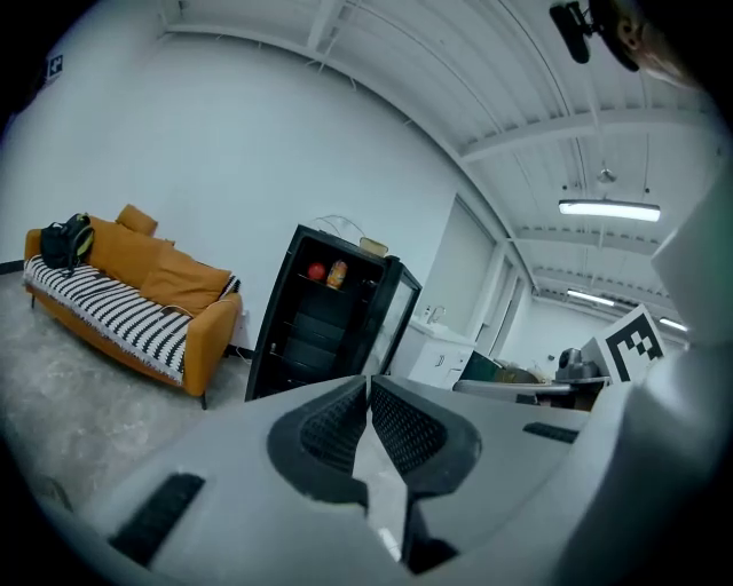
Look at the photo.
How do the fridge at x=325, y=326 and the spot at x=460, y=275 compare, which is closer to the camera?
fridge at x=325, y=326
Report the point-to-point distance between the spot at x=460, y=275 and the fridge at x=325, y=326. (Unit: m) Just the number.
2.24
In terms of depth, which comes first from the camera: the spot at x=383, y=435 or the spot at x=470, y=317?
spot at x=383, y=435
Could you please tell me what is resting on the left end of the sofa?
A dark backpack
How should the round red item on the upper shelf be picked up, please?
Gently, so it doesn't roll away
Is the distance from the camera to the spot at x=493, y=299 greater than the distance to the spot at x=423, y=268?
Yep.
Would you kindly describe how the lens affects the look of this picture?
Wide fisheye distortion with dark corners
